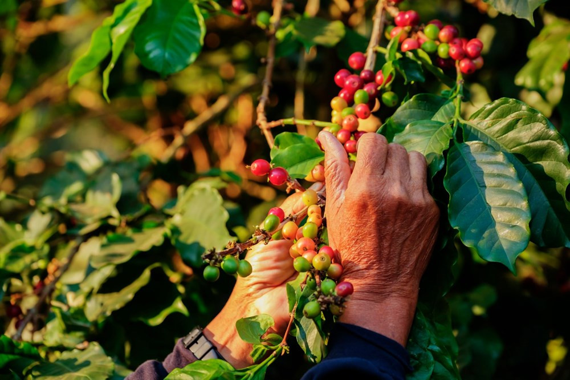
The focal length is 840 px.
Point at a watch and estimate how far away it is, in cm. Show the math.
Pixel: (200, 345)
Endpoints: (187, 335), (223, 359)
Apparent span = sqrt((223 - 187)^2 + (359 - 335)^2) = 43 px
True span ≈ 3.9 cm
Distance from the camera = focal length * true span / apparent span = 840 * 3.9 / 43 = 76.2 cm
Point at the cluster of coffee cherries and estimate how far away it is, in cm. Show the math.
Pixel: (436, 42)
Endpoints: (394, 23), (482, 61)
Apparent span = sqrt((482 - 394)^2 + (61 - 23)^2) = 96 px
True span ≈ 8.8 cm
Distance from the camera = focal length * true span / apparent span = 840 * 8.8 / 96 = 77.0 cm
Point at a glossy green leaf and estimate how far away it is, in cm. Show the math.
Pixel: (487, 202)
Endpoints: (465, 142), (513, 270)
Apparent span = sqrt((513 - 465)^2 + (270 - 142)^2) = 137 px
True span ≈ 10.7 cm
Distance from the camera = focal length * true span / apparent span = 840 * 10.7 / 137 = 65.6 cm
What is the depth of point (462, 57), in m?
0.76
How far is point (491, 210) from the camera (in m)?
0.66
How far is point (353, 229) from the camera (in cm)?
66.7
